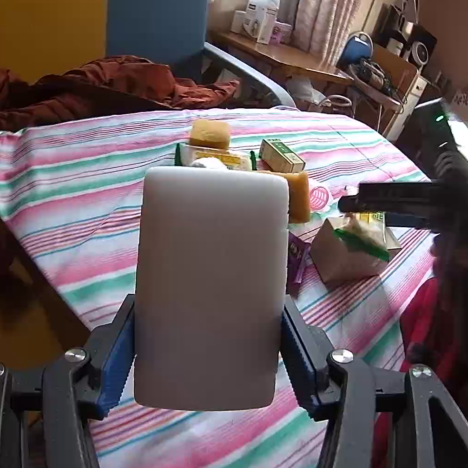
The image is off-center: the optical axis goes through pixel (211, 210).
Input: xyz of the sponge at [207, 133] relative to the camera, in cm, axes x right, y down, z forward.
Output: [0.0, -12.1, 37.3]
